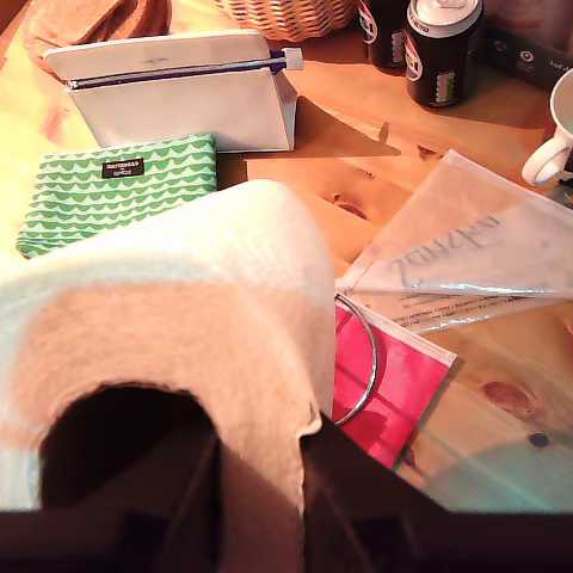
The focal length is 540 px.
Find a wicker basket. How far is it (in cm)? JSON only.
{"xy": [295, 20], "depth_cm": 56.8}
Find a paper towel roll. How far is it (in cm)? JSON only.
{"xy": [205, 299], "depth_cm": 10.3}
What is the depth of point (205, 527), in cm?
10.0
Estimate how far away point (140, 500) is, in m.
0.081
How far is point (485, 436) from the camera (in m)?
0.446
